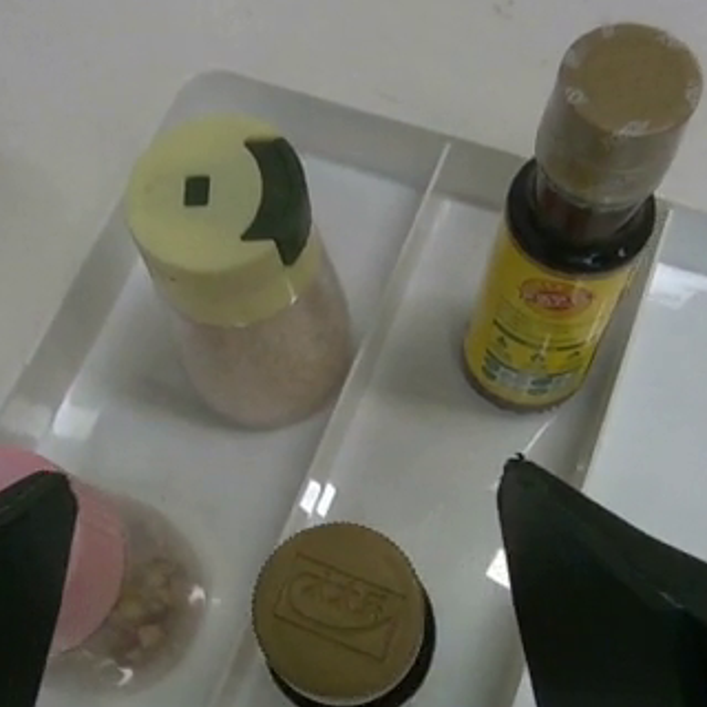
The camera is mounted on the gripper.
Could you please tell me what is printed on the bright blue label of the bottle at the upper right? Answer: The label on that bottle is actually mainly yellow rather than bright blue, with a red oval emblem and small print that is too blurry to read.
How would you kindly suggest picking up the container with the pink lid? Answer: Please grip it gently around its clear body and keep it steady, rather than lifting it by the lid, in case the lid is loose and the contents spill.
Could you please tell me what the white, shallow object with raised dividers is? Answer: It appears to be a white plastic tray divided into compartments.
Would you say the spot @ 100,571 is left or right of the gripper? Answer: left
